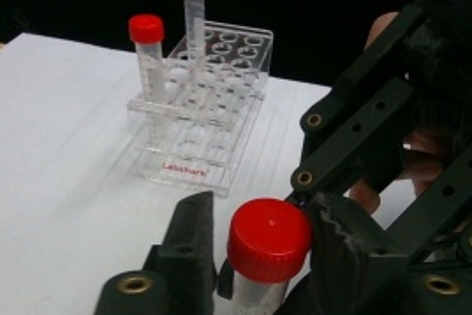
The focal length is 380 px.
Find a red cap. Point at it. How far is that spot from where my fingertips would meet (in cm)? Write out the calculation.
Where the fingertips would meet: pixel (261, 237), depth ≈ 11.4 cm
Red cap: pixel (268, 229), depth ≈ 10.0 cm
Forward = object depth − fingertip depth = 10.0 − 11.4 = -1.4 cm
Right of the fingertips ≈ 0.1 cm
Down from the fingertips ≈ -0.3 cm
Total distance = √(forward² + right² + down²) = √((-1.4)² + 0.1² + (-0.3)²) = 1.4 cm
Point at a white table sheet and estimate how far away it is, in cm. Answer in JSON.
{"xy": [7, 212], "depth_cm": 29.6}
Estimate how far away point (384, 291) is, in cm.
7.1
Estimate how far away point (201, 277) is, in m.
0.075
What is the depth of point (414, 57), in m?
0.125
